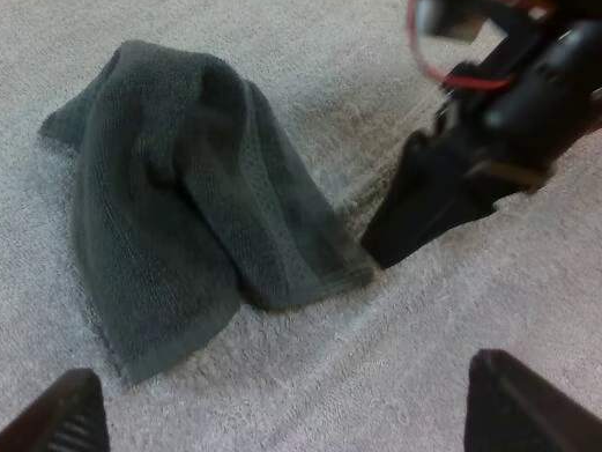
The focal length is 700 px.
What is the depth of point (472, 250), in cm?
44.4
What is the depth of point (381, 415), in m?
0.38
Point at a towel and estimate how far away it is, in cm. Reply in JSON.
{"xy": [202, 217], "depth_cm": 41.2}
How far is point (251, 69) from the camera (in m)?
0.50
